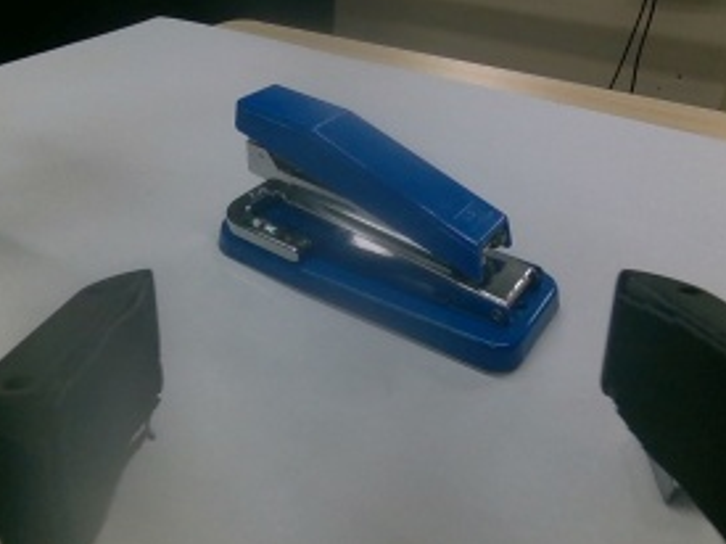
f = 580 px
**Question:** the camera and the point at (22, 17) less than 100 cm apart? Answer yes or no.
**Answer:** yes

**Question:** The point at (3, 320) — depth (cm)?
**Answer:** About 20.6 cm.

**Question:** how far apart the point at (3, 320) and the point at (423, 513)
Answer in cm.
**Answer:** roughly 16.6 cm

